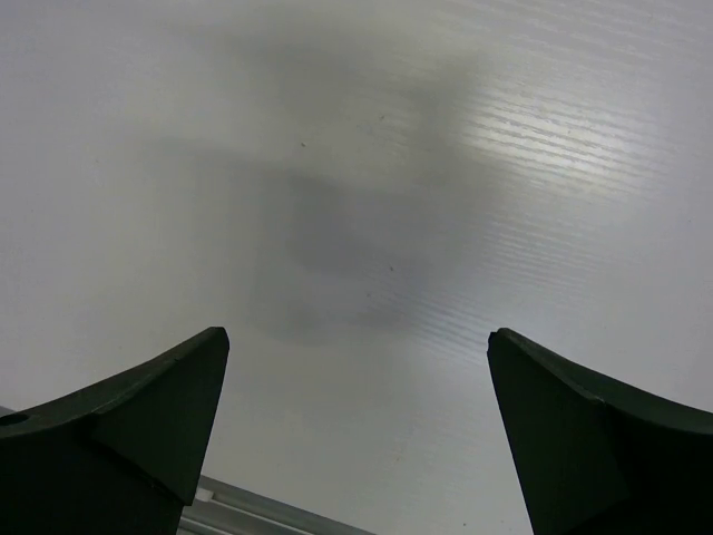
Q1. How much distance separates the camera from point (32,243)?
A1. 10.2 in

Q2. What's the range from the camera to point (227,264)?
A2. 9.6 in

Q3. Let me know the depth of point (452,347).
A3. 9.4 in

Q4. Estimate the camera's range to point (374,412).
A4. 10.3 in

